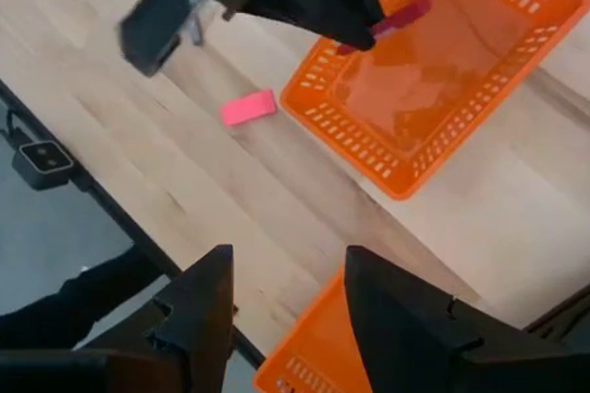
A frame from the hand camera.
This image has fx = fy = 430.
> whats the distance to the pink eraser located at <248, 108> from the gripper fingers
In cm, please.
About 27.8 centimeters
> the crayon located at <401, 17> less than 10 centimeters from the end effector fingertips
No
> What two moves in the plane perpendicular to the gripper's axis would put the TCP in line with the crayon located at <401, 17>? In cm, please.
9.7 centimeters to the right / 6.5 centimeters up
